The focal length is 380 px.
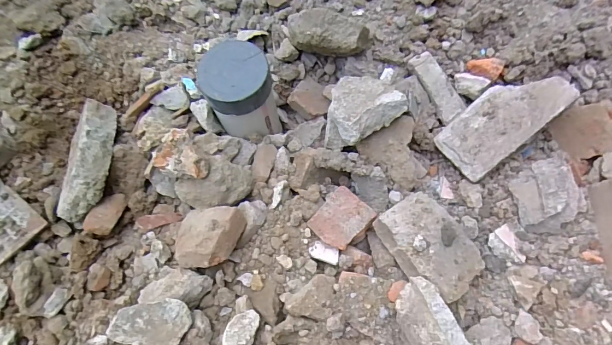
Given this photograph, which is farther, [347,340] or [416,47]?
[416,47]

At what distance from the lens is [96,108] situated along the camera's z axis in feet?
2.30

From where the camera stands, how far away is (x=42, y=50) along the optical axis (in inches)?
30.43

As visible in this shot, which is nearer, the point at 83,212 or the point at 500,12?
the point at 83,212

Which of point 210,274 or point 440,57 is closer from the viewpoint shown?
point 210,274

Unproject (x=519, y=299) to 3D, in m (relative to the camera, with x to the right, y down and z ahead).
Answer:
(0.322, 0.190, 0.574)

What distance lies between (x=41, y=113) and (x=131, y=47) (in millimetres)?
213

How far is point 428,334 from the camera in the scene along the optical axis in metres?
0.55

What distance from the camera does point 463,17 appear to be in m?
0.72

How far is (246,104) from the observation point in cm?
66.2

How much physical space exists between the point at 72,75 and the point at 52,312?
466 millimetres

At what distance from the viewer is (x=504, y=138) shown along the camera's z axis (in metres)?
0.63

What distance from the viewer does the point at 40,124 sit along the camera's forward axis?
72.0 cm

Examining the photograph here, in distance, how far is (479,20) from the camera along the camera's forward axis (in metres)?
0.68

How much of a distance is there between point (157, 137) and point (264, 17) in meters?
0.38

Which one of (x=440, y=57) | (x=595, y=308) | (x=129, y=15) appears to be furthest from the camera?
(x=129, y=15)

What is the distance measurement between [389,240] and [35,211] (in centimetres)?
58.3

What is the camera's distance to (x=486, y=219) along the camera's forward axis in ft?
2.11

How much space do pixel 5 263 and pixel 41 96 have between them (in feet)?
1.07

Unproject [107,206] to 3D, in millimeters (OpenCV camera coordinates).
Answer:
(-320, 54, 615)

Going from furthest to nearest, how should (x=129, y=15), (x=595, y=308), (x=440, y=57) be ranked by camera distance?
(x=129, y=15) → (x=440, y=57) → (x=595, y=308)

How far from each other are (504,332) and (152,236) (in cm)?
57.7

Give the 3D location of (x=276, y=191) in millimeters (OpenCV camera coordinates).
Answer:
(-53, 34, 675)
